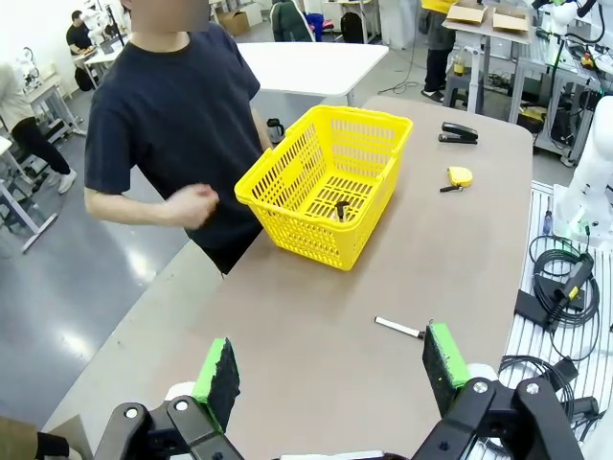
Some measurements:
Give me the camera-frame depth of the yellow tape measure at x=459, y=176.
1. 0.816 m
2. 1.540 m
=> 1.
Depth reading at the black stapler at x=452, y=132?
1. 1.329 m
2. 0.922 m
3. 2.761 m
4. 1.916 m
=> 2.
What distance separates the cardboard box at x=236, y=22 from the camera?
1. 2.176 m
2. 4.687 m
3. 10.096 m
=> 2.
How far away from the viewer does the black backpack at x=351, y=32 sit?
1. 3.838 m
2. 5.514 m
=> 1.
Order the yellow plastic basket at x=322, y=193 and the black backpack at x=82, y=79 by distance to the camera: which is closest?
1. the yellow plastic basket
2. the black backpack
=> 1.
